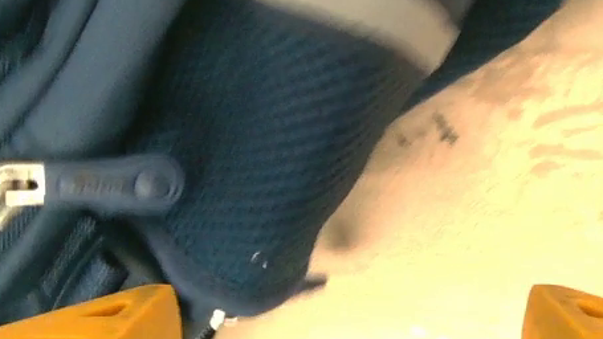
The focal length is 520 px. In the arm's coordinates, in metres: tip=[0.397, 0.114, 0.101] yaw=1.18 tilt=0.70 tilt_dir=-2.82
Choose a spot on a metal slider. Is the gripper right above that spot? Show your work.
Metal slider: at (23, 179)
Going straight down, the gripper lands at: (483, 234)
Error right in the image ≈ -0.077 m
Error up in the image ≈ 0.021 m
Image right, in the arm's axes = (cos(yaw), sin(yaw)) = (cos(1.18), sin(1.18)) = (0.381, 0.925)
Image up, in the arm's axes = (-sin(yaw), cos(yaw)) = (-0.925, 0.381)
Move = error right × image right + error up × image up = -0.077 × (0.381, 0.925) + 0.021 × (-0.925, 0.381) = (-0.049, -0.063) m
New position = tip + move = (0.397, 0.114) + (-0.049, -0.063) = (0.348, 0.051) m
Length of the move = √((-0.049)² + (-0.063)²) = 0.080 m
Lined up (within 0.02 m)? 0.080 ≥ 0.02, so no
